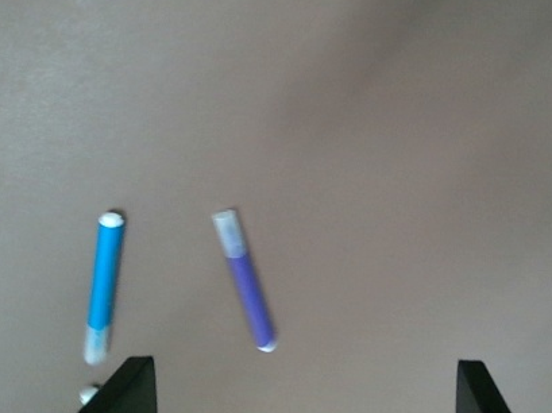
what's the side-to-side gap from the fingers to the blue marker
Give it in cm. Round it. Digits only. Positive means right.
-17
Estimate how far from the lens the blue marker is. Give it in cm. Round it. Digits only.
40
